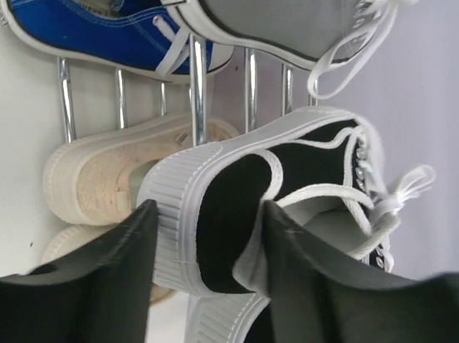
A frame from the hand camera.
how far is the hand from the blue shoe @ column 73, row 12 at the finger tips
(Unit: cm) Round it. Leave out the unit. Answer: 18
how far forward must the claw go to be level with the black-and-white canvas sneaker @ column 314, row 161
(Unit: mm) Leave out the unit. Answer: 30
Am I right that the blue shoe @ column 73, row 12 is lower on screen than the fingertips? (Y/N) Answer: N
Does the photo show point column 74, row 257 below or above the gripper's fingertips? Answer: below
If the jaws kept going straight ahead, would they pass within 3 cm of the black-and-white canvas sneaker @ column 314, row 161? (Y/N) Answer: N
